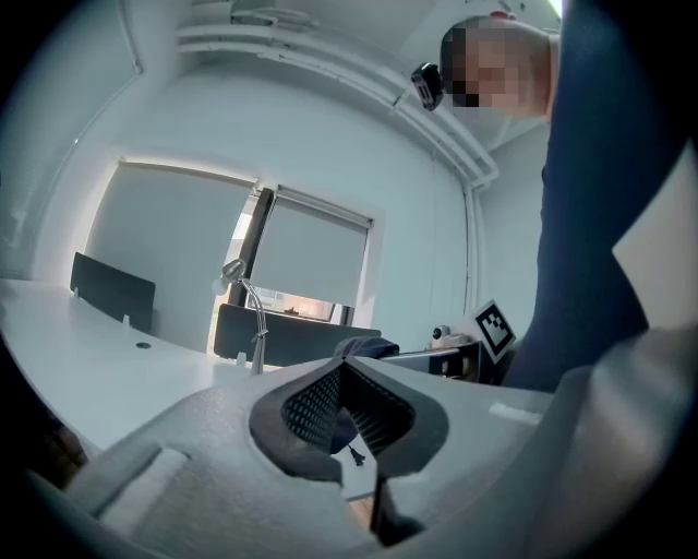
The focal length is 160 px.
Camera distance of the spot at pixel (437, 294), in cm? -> 120.6 centimeters
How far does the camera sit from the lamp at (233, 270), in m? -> 0.391 meters
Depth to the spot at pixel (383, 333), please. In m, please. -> 0.975 meters
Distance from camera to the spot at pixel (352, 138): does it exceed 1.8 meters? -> No
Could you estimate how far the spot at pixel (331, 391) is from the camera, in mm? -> 86 millimeters
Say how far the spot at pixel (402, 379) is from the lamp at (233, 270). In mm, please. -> 465 millimeters
